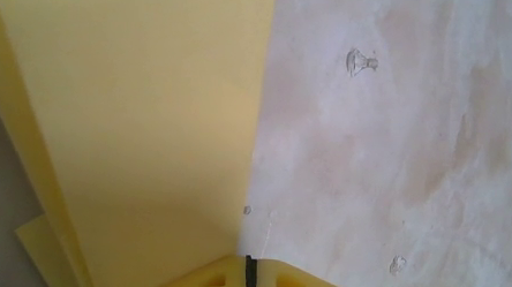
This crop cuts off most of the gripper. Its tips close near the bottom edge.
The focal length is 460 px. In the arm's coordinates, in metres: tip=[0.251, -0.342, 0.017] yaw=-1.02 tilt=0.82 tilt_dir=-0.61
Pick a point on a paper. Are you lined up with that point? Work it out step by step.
Paper: pixel (140, 57)
Where the gripper would land, going straight down: (237, 276)
Gap right in the picture ~ -0.026 m
Gap up in the picture ~ 0.048 m
Picture right, in the arm's axes = (cos(yaw), sin(yaw)) = (cos(-1.02), sin(-1.02)) = (0.523, -0.852)
Picture up, in the arm's axes = (-sin(yaw), cos(yaw)) = (0.852, 0.523)
Move = gap right * picture right + gap up * picture up = -0.026 * (0.523, -0.852) + 0.048 * (0.852, 0.523) = (0.027, 0.047) m
Target = tip + move = (0.251, -0.342) + (0.027, 0.047) = (0.278, -0.295) m
Distance to move = sqrt(0.027**2 + 0.047**2) = 0.054 m
Lined up (within 0.02 m)? 0.054 >= 0.02, so no
